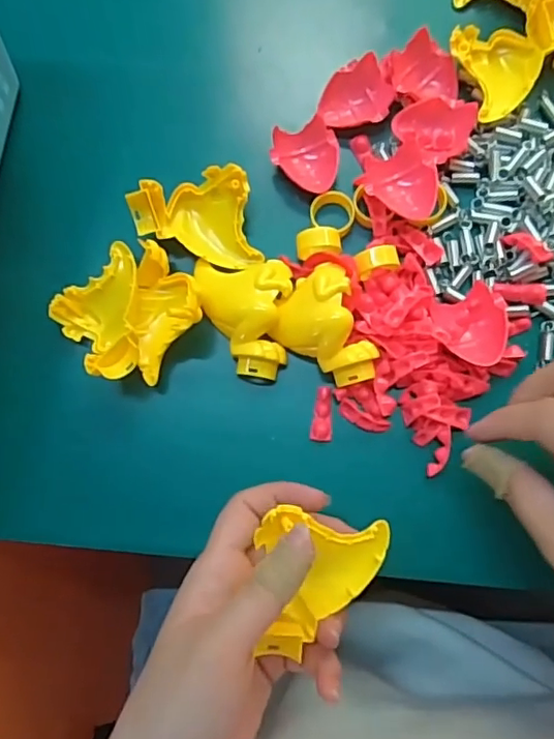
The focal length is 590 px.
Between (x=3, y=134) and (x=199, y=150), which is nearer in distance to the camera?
(x=3, y=134)

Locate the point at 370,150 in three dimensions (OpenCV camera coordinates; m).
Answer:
(0.056, -0.132, 0.353)

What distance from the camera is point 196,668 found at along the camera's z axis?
224mm

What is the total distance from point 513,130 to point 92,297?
0.26m

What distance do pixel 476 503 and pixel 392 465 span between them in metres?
0.05

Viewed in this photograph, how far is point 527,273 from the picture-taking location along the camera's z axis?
328 millimetres

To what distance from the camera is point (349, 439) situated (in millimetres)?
328

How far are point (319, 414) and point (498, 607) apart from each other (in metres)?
0.24

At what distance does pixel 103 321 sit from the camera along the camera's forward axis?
1.129 feet

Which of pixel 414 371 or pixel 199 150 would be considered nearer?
pixel 414 371

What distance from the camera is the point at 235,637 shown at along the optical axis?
231mm

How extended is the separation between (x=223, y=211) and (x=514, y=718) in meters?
0.33

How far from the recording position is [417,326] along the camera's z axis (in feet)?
1.04

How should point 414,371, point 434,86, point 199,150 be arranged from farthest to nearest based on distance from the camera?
point 199,150 > point 434,86 > point 414,371

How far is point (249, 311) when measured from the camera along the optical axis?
32.1cm

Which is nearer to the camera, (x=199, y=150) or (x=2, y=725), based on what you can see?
(x=2, y=725)

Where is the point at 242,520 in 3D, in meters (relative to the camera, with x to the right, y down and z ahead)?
(-0.016, 0.071, 0.278)

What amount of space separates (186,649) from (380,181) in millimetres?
255

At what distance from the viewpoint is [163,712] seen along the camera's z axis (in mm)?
220

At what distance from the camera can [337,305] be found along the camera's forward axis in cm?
31.1

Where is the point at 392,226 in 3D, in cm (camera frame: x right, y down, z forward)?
(6.7, -8.3, 34.1)

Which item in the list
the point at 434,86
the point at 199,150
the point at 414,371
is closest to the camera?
the point at 414,371
